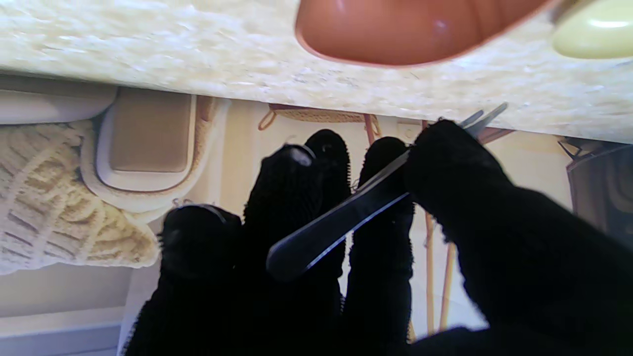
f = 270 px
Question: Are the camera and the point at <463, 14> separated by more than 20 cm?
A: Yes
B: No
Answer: B

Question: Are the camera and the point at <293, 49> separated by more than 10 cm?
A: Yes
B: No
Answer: A

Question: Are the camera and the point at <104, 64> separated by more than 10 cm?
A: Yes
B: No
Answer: A

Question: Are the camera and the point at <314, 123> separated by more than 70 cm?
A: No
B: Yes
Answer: A

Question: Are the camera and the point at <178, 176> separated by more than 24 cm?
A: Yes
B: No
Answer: A

